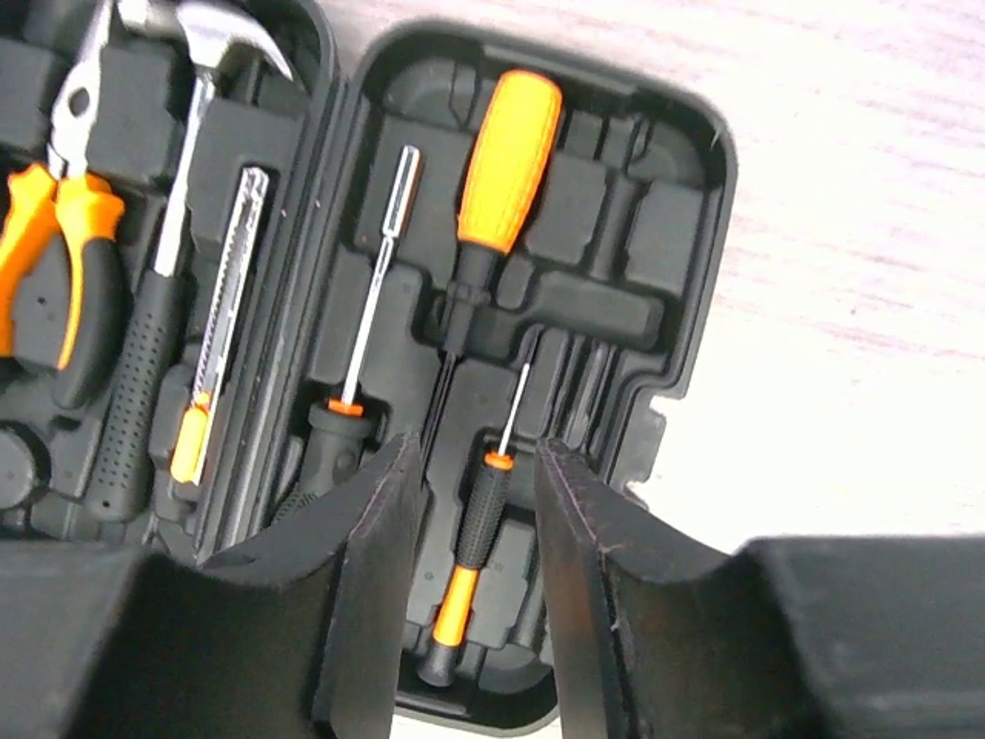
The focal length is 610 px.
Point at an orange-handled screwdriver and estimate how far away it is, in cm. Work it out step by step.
Pixel: (520, 119)
Endpoints: (422, 434), (536, 74)
Apparent span = sqrt((536 - 422)^2 + (434 - 74)^2) = 378 px
Real span ≈ 13.7 cm
Depth = focal length * real span / apparent span = 610 * 13.7 / 378 = 22.1 cm
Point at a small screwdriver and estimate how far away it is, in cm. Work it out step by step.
Pixel: (484, 508)
Endpoints: (432, 683), (529, 358)
Apparent span = sqrt((529 - 432)^2 + (683 - 358)^2) = 339 px
Real span ≈ 13.3 cm
Depth = focal length * real span / apparent span = 610 * 13.3 / 339 = 23.9 cm
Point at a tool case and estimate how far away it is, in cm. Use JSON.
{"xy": [607, 277], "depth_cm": 23.2}
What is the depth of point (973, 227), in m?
0.238
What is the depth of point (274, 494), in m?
0.235
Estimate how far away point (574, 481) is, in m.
0.109
